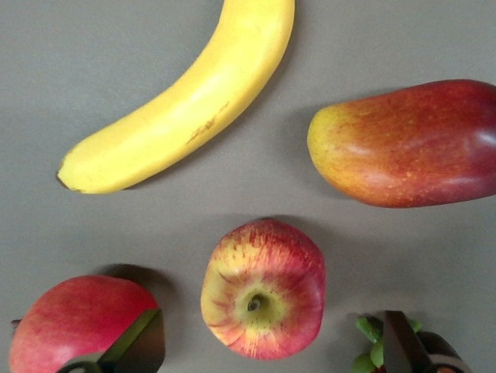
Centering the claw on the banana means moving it 6.5 cm to the left and 8.8 cm up.
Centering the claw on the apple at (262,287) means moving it 0.7 cm to the left and 1.1 cm up.
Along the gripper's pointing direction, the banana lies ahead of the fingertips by 4.5 cm.
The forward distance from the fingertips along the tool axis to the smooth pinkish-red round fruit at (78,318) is 3.5 cm.
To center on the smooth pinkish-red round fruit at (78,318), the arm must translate left.
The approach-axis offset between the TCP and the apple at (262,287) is 2.5 cm.
